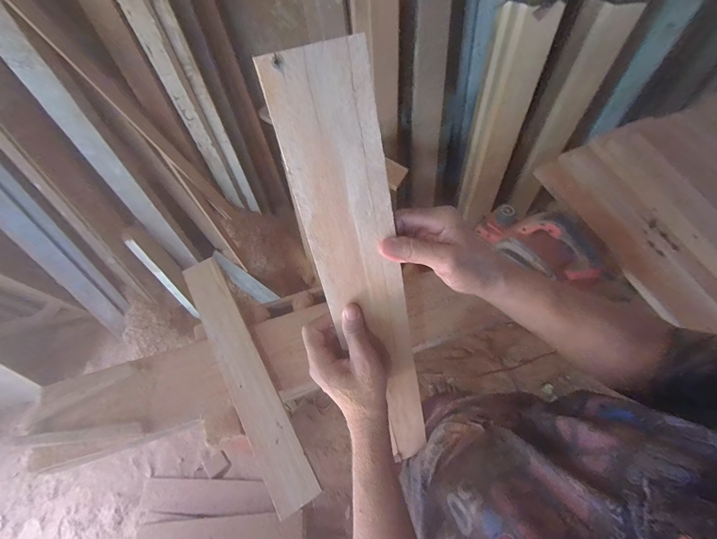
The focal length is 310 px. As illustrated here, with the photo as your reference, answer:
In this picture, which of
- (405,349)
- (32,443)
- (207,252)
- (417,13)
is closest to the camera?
(405,349)

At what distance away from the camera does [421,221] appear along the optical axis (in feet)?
1.036

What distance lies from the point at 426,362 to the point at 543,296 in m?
1.050

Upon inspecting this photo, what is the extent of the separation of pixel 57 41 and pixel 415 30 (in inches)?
32.48

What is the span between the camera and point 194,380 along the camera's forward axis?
0.649 meters

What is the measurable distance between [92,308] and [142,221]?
13.43 inches

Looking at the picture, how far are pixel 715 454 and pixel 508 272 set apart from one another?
0.181 m

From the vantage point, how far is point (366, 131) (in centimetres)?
26.1

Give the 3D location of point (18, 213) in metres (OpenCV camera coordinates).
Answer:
(-0.888, -0.147, 0.812)

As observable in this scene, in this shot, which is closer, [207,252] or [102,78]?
[102,78]

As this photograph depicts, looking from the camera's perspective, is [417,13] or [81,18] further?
[417,13]

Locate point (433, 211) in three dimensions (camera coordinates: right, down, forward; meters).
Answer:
(0.076, -0.058, 0.314)

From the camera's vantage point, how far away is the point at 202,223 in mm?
1080

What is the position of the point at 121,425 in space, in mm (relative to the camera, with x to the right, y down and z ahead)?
(-451, 296, 591)

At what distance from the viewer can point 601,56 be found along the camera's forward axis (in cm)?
88.2

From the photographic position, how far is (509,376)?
4.299ft

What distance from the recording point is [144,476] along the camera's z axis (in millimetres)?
1156

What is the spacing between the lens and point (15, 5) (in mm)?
568

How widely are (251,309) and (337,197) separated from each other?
50.2 centimetres

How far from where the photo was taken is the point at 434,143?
1.063 m

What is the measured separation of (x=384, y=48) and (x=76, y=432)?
3.758 feet

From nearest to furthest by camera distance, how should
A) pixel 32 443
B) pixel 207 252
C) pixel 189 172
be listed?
pixel 32 443 → pixel 189 172 → pixel 207 252

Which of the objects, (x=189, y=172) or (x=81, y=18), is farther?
(x=189, y=172)
